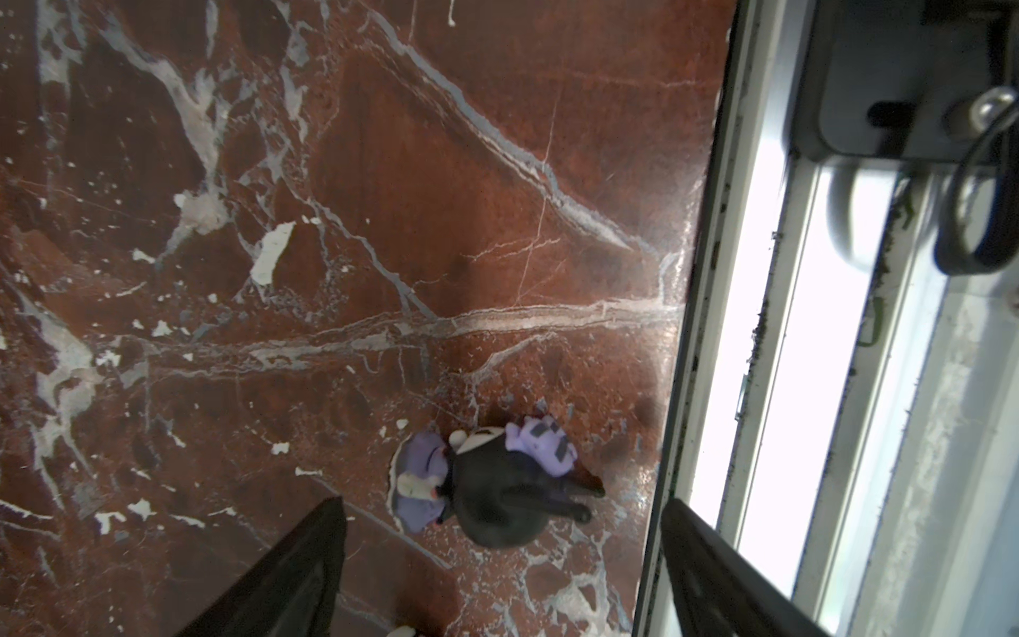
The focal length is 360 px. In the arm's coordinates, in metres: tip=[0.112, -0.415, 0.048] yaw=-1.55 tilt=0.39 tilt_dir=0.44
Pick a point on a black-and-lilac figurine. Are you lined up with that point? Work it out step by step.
Black-and-lilac figurine: pixel (491, 491)
Going straight down, the gripper lands at: (507, 512)
Offset right in the picture ≈ -0.004 m
Offset up in the picture ≈ 0.005 m
Picture right, in the arm's axes = (cos(yaw), sin(yaw)) = (cos(-1.55), sin(-1.55)) = (0.021, -1.000)
Picture up, in the arm's axes = (-sin(yaw), cos(yaw)) = (1.000, 0.021)
Move = offset right × picture right + offset up × picture up = -0.004 × (0.021, -1.000) + 0.005 × (1.000, 0.021) = (0.005, 0.004) m
New position = tip + move = (0.112, -0.415) + (0.005, 0.004) = (0.117, -0.411) m
Length of the move = √(0.005² + 0.004²) = 0.006 m
Lined up (within 0.02 m)? 0.006 < 0.02, so yes
